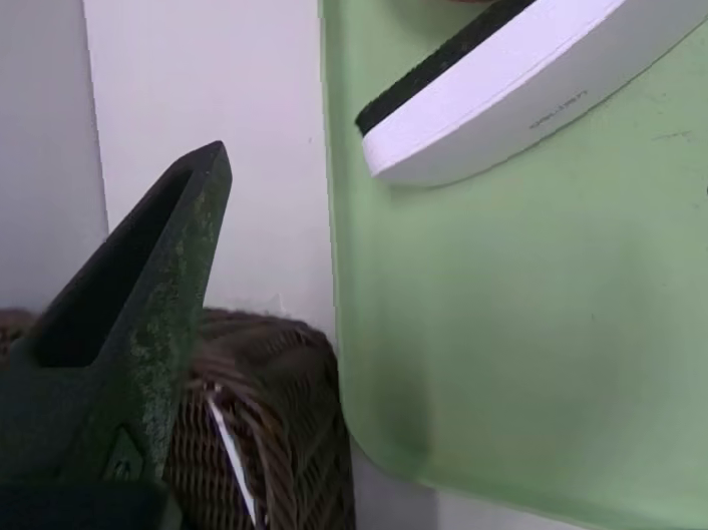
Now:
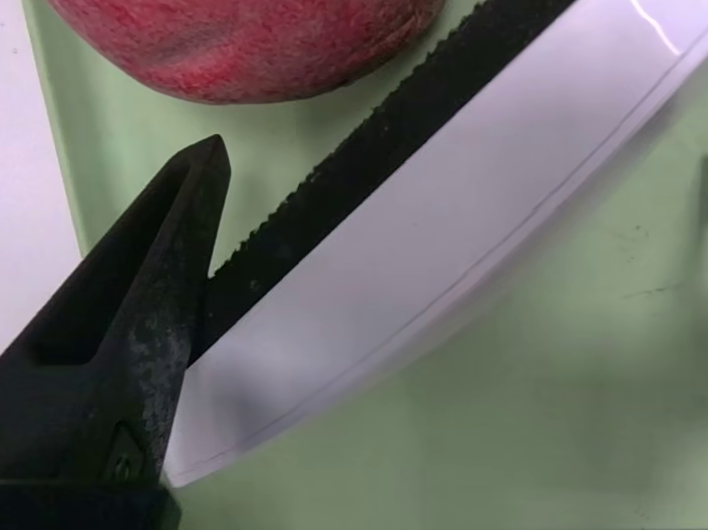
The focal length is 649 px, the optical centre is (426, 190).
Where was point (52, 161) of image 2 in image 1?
[303, 64]
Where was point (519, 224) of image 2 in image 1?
[588, 28]
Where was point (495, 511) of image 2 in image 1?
[565, 297]
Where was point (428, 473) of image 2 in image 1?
[522, 270]
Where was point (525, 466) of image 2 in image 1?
[587, 262]
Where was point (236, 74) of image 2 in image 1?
out of view
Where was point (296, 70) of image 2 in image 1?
out of view
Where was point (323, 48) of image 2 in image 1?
out of view
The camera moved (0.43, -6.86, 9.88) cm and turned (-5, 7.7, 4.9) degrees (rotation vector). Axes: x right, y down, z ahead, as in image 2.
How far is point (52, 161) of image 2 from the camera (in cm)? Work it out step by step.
In image 1: (303, 64)
Lens distortion: small
Corrected for the turn = (303, 64) rotated by (5, -7.7, -4.9) degrees = (192, 14)
Disparity in y = 14 − 161 = -147 px
Pixels from centre = 14 − 190 = -176 px
Depth = (focal length × move down − pixels from centre × move ahead) ÷ disparity = (649 × (-6.86) − (-176) × 9.88) ÷ (-147) = (-4452.14 − (-1738.88)) ÷ (-147) = -2713.26 ÷ (-147) = 18.5 cm
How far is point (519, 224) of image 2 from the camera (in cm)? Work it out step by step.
In image 1: (588, 28)
Lens distortion: small
Corrected for the turn = (588, 28) rotated by (5, -7.7, -4.9) degrees = (484, -39)
Disparity in y = -39 − 224 = -263 px
Pixels from centre = -39 − 190 = -229 px
Depth = (focal length × move down − pixels from centre × move ahead) ÷ disparity = (649 × (-6.86) − (-229) × 9.88) ÷ (-263) = (-4452.14 − (-2262.52)) ÷ (-263) = -2189.62 ÷ (-263) = 8.3 cm
